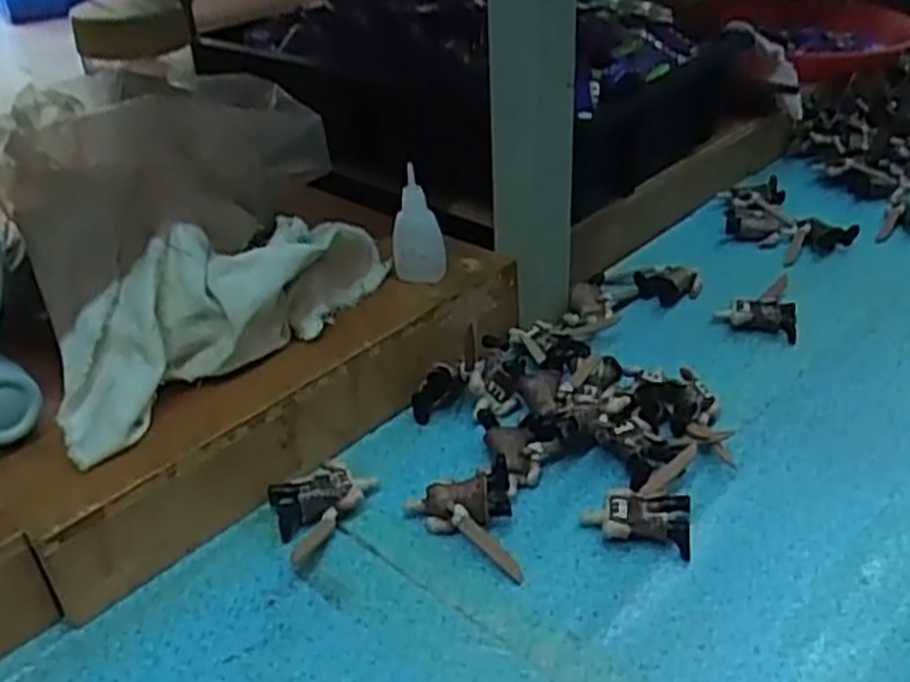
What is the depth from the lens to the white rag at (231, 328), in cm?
51.3
